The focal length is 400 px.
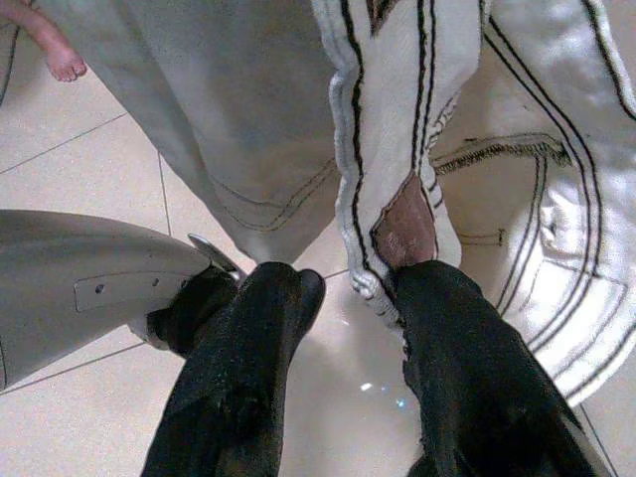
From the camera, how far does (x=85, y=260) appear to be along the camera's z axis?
24.0 cm

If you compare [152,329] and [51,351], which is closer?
[51,351]

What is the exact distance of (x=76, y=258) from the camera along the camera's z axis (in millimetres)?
234

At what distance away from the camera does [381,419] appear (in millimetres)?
615

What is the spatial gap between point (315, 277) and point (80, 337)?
479 millimetres

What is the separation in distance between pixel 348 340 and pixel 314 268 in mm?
137

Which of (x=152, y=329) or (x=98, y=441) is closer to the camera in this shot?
(x=152, y=329)

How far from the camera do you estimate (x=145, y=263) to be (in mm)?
299

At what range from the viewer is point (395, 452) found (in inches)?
23.48

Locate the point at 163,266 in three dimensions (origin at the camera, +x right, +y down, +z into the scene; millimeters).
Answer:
(-122, 25, 317)

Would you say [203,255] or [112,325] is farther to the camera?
[203,255]

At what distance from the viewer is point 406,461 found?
0.589 m

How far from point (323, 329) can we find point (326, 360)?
0.050 meters

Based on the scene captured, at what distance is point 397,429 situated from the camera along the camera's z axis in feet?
1.984

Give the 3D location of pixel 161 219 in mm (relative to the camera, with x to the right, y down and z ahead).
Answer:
(-320, -33, 823)

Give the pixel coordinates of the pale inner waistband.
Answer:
(397, 149)

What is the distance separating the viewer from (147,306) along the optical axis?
30.7 cm

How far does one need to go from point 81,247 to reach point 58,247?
15mm
